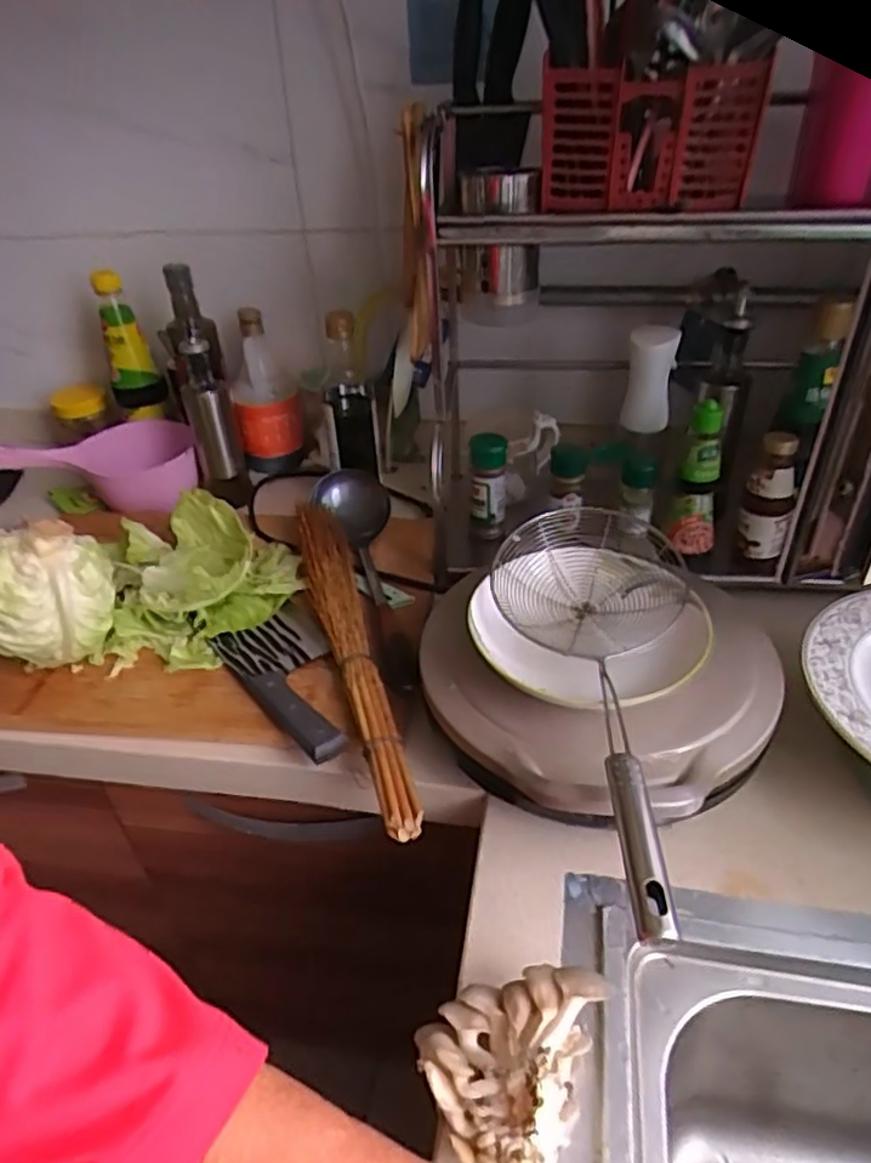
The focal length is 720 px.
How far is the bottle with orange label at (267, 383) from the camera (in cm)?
101.2
